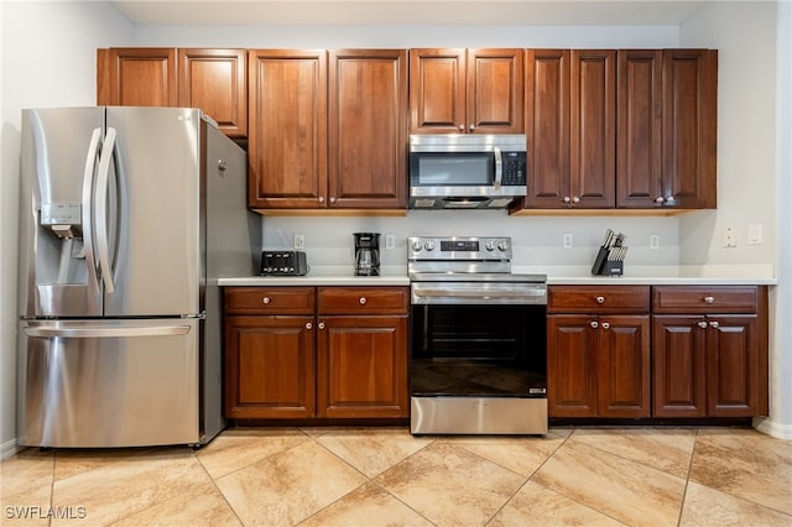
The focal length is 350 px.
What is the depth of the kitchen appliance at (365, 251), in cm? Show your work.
Edge pixels: (366, 232), (366, 276)
Real size ≈ 31.3 cm
Size in the image = 276 - 232 = 44 px
Distance from the camera = focal length * real size / size in the image = 350 * 31.3 / 44 = 249.0 cm
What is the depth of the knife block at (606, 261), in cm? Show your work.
Edge pixels: (591, 267), (623, 267)
Real size ≈ 22.0 cm
Size in the image = 623 - 591 = 32 px
Distance from the camera = focal length * real size / size in the image = 350 * 22.0 / 32 = 240.6 cm
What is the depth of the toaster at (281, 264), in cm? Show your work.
Edge pixels: (260, 262), (307, 263)
Real size ≈ 32.8 cm
Size in the image = sqrt((307 - 260)^2 + (263 - 262)^2) = 47 px
Distance from the camera = focal length * real size / size in the image = 350 * 32.8 / 47 = 244.3 cm
